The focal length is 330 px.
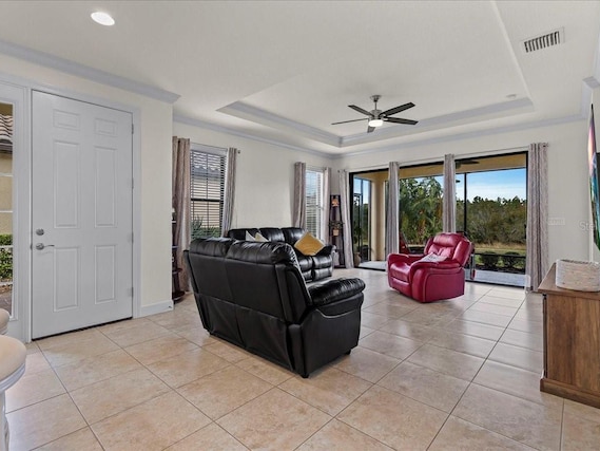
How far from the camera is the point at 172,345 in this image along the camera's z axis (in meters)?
3.19

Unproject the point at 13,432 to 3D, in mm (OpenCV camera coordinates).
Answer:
(-1685, 1213, 1888)

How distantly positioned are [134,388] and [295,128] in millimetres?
5100

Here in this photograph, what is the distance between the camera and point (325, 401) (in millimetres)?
2230

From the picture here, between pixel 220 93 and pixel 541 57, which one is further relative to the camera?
pixel 220 93

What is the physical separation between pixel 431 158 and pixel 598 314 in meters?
4.97

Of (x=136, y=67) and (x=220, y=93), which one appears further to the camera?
(x=220, y=93)

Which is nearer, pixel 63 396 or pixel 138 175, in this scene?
pixel 63 396

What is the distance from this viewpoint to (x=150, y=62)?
11.2 ft

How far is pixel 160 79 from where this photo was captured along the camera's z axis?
3.83 metres

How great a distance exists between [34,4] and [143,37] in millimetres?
787

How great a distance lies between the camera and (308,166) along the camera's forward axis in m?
7.82

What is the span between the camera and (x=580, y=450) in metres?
1.78

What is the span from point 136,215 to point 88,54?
1.78 m

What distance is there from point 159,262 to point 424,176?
6.04 metres

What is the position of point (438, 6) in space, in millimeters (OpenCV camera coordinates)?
(1109, -1757, 2642)

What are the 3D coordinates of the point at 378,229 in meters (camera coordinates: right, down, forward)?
(2.16, 0.12, 9.08)

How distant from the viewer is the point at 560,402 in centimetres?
224

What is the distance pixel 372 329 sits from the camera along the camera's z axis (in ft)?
12.2

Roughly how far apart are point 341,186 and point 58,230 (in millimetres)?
5980

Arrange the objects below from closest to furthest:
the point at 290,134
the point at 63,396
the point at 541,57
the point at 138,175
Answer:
1. the point at 63,396
2. the point at 541,57
3. the point at 138,175
4. the point at 290,134

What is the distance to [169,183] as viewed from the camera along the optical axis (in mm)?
4376

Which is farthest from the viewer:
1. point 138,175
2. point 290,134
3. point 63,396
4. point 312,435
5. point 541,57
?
point 290,134
